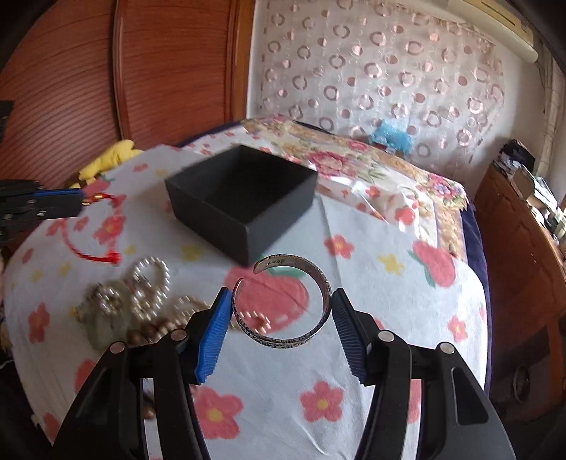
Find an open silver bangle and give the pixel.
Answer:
[283,342]

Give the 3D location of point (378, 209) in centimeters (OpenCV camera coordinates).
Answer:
(35.8, -8.0, 76.4)

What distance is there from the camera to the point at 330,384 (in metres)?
0.134

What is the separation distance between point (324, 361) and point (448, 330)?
0.146 meters

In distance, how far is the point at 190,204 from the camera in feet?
0.670

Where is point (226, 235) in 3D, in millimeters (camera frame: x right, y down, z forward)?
(-51, 5, 194)

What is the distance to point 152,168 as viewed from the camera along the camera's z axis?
1.122 feet

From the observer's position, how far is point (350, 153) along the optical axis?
3.718 feet

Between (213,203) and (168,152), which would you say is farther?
(168,152)

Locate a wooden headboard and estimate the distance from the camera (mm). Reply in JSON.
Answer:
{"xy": [159, 70], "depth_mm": 658}

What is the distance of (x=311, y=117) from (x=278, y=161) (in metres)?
1.941

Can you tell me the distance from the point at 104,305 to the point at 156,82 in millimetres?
995

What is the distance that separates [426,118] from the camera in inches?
54.67

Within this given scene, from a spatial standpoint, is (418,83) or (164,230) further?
(418,83)

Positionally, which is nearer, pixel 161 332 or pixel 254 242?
pixel 161 332

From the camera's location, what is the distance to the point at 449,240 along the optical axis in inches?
27.35

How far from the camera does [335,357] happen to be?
0.496 ft

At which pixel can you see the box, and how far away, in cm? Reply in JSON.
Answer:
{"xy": [209, 219], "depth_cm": 19.6}

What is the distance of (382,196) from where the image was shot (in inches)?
32.03

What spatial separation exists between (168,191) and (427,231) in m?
0.848
